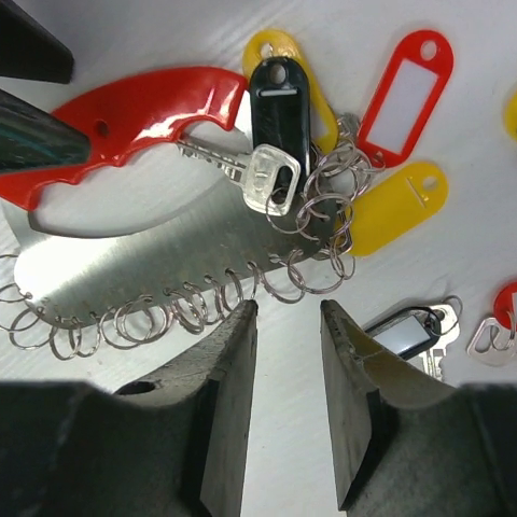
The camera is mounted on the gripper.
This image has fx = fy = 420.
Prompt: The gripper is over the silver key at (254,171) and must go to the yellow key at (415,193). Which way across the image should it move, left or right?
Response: right

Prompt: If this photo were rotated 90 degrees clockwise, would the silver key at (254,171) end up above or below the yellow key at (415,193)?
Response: above

